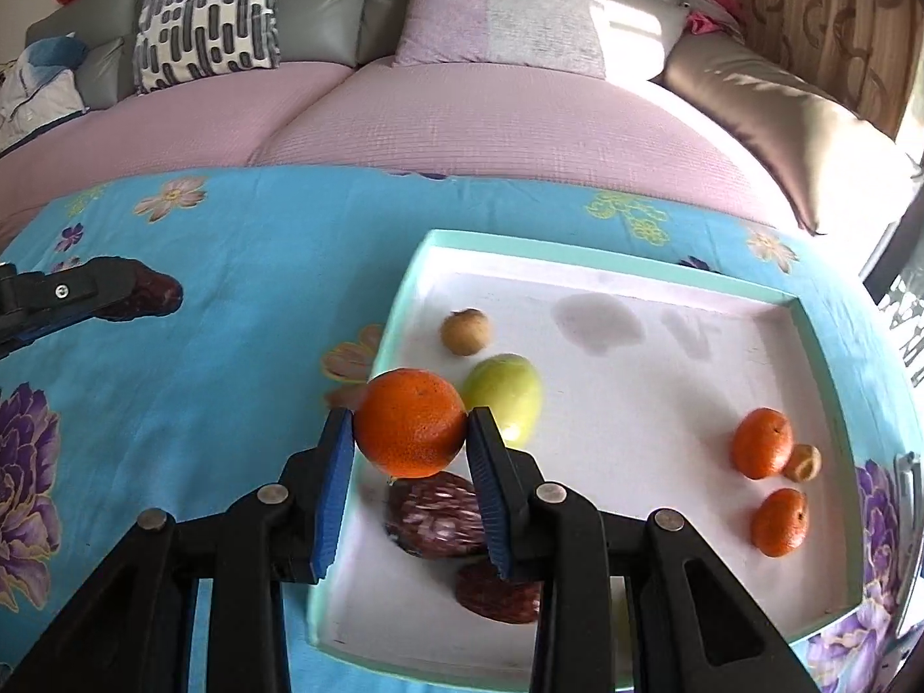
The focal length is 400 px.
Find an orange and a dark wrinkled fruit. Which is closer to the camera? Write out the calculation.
Orange: at (409, 422), depth ≈ 11.2 cm
Dark wrinkled fruit: at (431, 514), depth ≈ 13.5 cm
Compare the depths: 11.2 < 13.5
Closer to the camera: orange
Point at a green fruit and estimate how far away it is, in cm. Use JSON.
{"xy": [504, 383], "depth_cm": 16.2}
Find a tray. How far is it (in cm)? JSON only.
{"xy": [650, 357], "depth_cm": 20.8}
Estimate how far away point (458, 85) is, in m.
0.503
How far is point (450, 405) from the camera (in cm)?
11.7
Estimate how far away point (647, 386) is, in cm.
19.5
